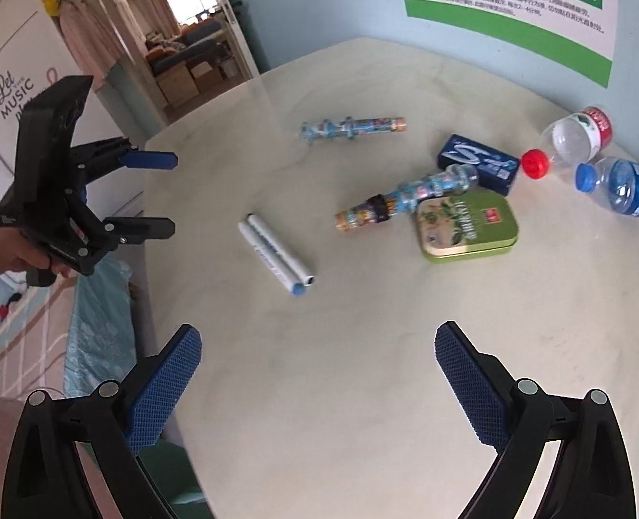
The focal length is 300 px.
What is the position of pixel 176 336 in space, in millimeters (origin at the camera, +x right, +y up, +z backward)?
(-52, -29, -97)

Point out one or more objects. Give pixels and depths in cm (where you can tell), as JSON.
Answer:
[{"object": "green tin", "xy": [468, 226], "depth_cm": 23.0}, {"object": "doorway", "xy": [179, 39], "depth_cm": 308.6}, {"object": "bed", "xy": [88, 317], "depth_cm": 88.6}, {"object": "blue-capped bottle", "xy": [621, 187]}, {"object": "red-capped bottle", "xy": [569, 139]}, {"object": "blue box", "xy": [477, 163], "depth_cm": 27.0}]

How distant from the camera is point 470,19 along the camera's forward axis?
37.0 cm

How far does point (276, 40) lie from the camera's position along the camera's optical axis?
1.221 m

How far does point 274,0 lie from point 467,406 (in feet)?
5.035

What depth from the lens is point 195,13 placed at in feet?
9.710

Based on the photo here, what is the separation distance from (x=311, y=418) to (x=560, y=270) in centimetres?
25.1

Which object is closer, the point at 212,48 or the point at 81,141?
the point at 81,141

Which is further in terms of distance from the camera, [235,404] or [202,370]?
[202,370]

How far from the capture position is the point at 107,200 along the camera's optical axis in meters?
1.664

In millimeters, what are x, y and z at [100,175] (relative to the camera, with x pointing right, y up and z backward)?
(-198, 74, -204)

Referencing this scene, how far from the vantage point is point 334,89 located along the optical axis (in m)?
0.485

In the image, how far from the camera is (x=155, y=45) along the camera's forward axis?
9.997 ft

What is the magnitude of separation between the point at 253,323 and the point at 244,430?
9.9 cm

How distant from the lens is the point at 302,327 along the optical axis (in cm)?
24.9

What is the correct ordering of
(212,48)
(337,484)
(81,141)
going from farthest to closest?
(212,48) > (81,141) > (337,484)

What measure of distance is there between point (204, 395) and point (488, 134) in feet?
1.469

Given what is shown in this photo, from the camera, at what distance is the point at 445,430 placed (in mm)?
171
